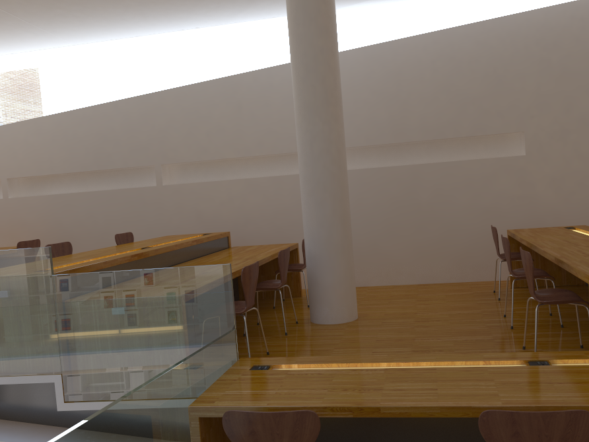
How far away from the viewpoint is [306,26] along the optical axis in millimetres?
4947

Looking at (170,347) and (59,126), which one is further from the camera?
(59,126)

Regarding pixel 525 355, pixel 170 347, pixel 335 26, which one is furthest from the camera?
pixel 335 26

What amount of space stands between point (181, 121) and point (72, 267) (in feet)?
12.4

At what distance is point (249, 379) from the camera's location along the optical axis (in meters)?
2.95

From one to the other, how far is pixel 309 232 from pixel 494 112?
9.22ft

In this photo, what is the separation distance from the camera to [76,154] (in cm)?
761

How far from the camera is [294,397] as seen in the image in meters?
2.63

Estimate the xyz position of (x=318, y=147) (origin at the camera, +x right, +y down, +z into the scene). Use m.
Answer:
(0.21, -0.62, 4.98)

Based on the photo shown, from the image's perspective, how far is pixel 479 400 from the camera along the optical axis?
240 cm

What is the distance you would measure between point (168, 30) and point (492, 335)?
521 centimetres

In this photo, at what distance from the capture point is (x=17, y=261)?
3544 mm

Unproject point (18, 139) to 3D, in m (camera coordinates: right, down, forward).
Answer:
(-3.61, -1.07, 7.78)

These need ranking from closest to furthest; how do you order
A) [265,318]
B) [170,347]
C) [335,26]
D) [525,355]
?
[525,355] < [170,347] < [335,26] < [265,318]

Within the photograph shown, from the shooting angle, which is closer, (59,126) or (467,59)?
(467,59)

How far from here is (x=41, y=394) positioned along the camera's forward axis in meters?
3.83

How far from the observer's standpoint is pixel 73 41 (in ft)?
24.2

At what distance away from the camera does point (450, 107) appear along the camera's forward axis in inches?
258

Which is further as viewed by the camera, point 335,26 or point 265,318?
point 265,318

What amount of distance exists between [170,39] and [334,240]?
12.7ft

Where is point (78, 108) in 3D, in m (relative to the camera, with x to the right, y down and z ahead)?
(-2.79, -1.46, 7.69)

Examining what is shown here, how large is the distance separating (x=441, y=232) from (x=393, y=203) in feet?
2.10

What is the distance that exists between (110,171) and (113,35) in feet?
5.60
